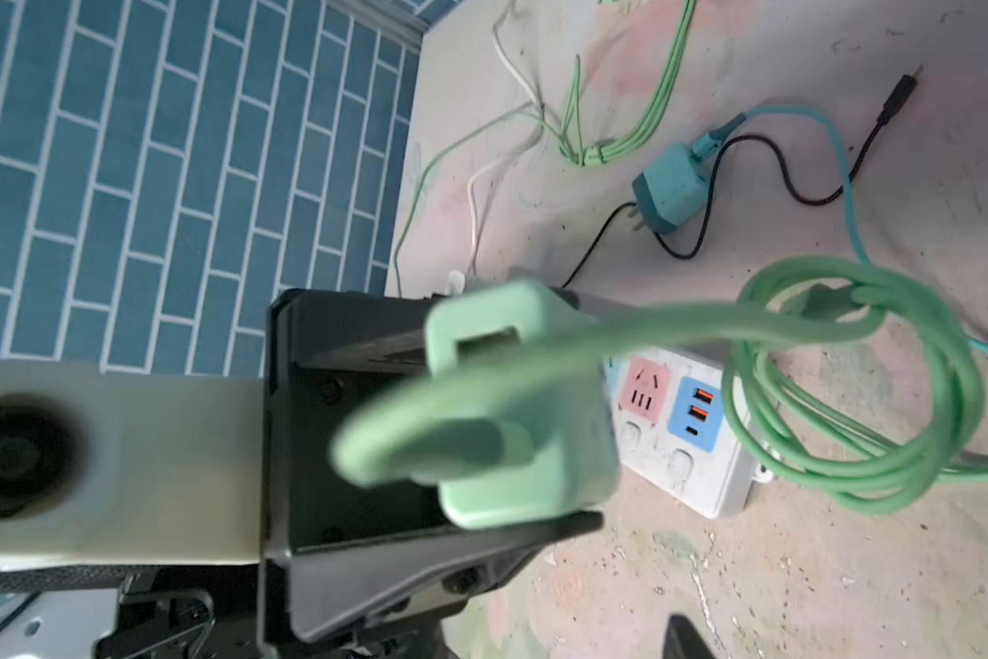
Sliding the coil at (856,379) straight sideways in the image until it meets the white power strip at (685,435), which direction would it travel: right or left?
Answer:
left
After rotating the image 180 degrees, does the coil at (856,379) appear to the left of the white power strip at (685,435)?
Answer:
yes
